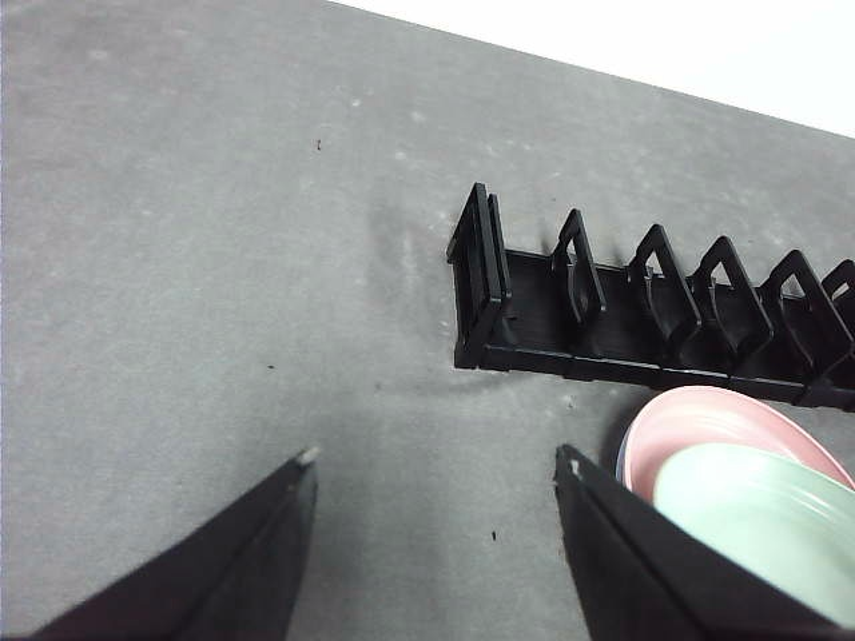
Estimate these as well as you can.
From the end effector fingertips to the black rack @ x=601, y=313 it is 325 mm.
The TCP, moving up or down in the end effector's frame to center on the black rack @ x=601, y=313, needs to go 73 mm down.
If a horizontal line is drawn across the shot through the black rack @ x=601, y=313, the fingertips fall below it.
